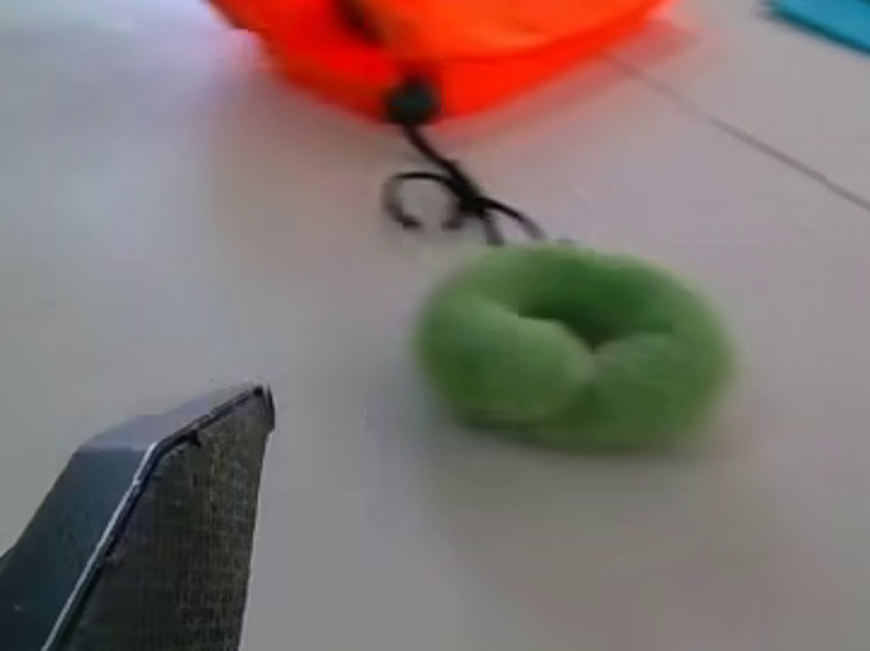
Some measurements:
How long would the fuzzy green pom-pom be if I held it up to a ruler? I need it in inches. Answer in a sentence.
It measures roughly 2.5 inches.
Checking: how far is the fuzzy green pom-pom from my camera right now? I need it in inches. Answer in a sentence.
That's 7.5 inches.
